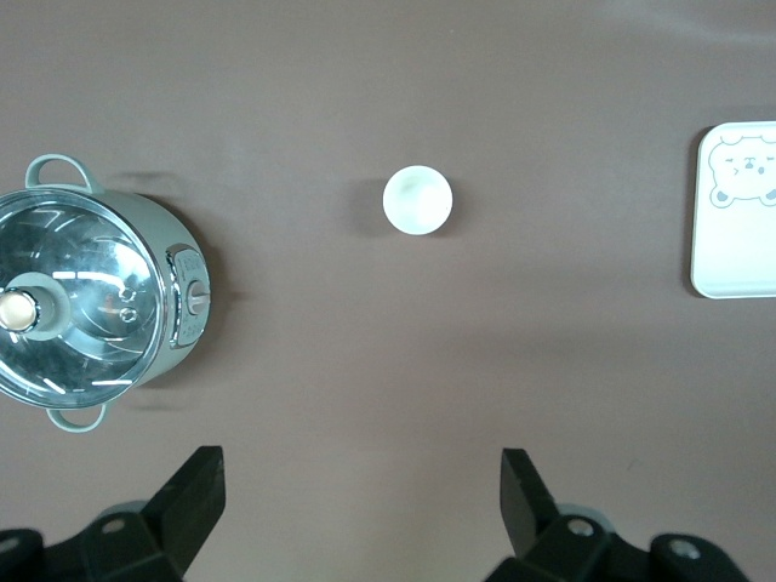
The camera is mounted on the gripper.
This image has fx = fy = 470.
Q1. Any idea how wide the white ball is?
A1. 7.7cm

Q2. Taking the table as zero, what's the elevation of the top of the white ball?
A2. 8.0cm

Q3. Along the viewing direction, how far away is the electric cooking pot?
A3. 56.7cm

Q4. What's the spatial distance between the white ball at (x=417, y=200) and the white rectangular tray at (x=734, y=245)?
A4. 42.1cm

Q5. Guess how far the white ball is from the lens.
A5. 54.6cm

